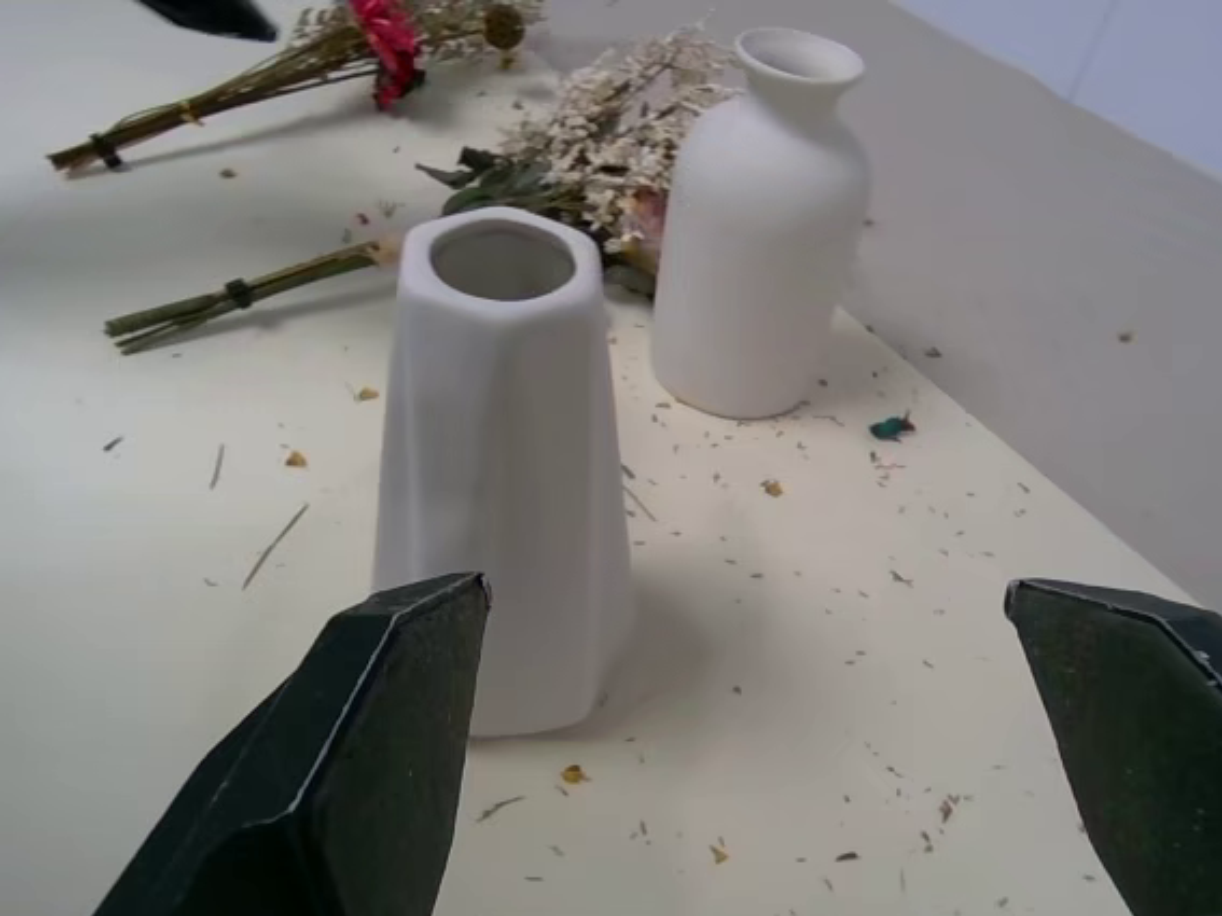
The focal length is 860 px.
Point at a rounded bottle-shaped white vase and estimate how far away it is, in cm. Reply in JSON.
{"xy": [772, 182], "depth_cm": 30.0}
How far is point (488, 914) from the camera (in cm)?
22.4
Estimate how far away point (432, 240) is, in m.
0.174
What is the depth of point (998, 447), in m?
0.391
